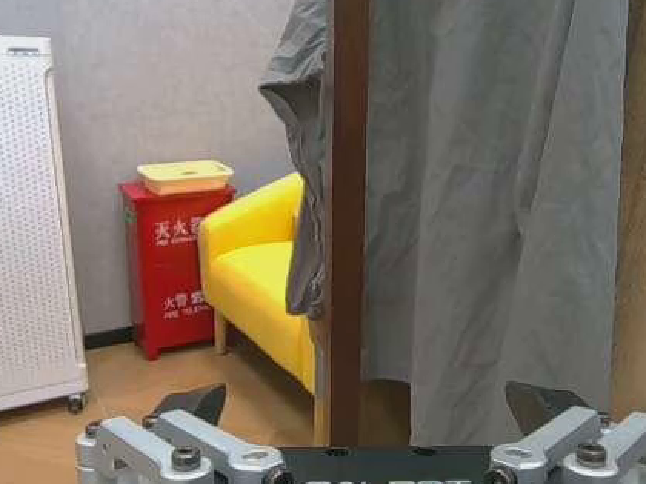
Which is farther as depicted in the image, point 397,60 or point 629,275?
point 397,60

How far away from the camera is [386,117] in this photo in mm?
593

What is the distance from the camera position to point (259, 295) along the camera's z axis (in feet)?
5.43

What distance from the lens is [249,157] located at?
232.0 centimetres

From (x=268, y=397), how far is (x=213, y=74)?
1150 mm

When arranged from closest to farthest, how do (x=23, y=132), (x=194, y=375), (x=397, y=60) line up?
(x=397, y=60), (x=23, y=132), (x=194, y=375)

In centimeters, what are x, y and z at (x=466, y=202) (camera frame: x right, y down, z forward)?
(12.4, -3.4, 51.8)

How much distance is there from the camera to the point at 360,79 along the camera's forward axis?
22.21 inches

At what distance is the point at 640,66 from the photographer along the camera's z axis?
41.7 cm

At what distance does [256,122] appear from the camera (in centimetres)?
230.7

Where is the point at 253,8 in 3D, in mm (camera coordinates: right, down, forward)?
(-252, -850, 2219)

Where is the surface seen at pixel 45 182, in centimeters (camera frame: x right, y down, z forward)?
(-71.2, -15.4, 156.9)

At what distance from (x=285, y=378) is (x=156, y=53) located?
1178 millimetres

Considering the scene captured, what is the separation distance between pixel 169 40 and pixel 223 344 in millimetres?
1054

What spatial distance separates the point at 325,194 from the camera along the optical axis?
66.0 cm

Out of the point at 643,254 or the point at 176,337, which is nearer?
the point at 643,254

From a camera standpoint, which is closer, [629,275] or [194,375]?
[629,275]

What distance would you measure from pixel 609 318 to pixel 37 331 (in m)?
1.57

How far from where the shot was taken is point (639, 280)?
0.42m

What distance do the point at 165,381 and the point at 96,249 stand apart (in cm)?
53.0

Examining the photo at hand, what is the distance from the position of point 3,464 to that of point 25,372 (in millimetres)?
242

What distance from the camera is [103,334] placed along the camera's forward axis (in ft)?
7.02

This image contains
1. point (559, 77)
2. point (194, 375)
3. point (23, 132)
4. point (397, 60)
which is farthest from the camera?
point (194, 375)
